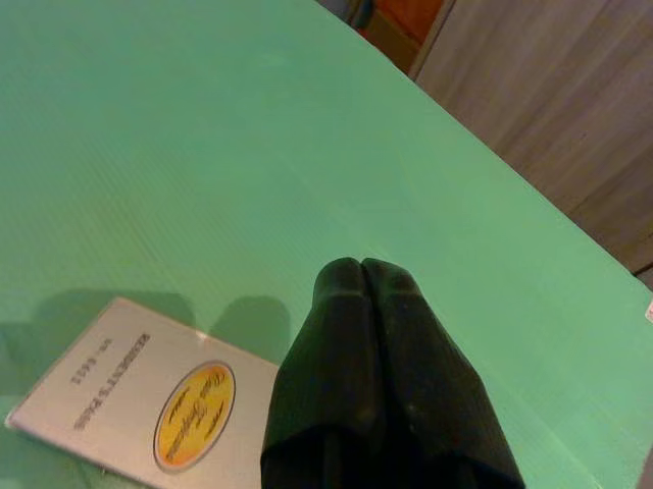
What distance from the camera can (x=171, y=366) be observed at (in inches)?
6.01

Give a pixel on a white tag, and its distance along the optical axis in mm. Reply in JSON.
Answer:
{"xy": [152, 405], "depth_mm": 143}

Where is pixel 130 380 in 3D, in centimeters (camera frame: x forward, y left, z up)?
(14.6, 7.1, -4.7)

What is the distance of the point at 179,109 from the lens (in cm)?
23.7

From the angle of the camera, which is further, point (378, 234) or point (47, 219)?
point (378, 234)

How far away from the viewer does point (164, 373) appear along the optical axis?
5.93 inches

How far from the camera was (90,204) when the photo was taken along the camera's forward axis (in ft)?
0.613

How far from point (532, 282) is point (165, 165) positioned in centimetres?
21.0

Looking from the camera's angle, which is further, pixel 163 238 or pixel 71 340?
pixel 163 238

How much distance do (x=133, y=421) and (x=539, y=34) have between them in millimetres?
753

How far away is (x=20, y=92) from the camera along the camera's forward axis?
213 millimetres

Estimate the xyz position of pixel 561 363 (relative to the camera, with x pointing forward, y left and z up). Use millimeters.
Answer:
(211, -117, -59)

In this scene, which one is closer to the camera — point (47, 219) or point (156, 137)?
point (47, 219)

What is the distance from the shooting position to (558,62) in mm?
641

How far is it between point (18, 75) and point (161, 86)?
0.232 feet

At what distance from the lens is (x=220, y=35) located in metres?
0.295

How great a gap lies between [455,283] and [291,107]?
150 mm

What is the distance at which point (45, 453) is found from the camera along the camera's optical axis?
12.9 cm
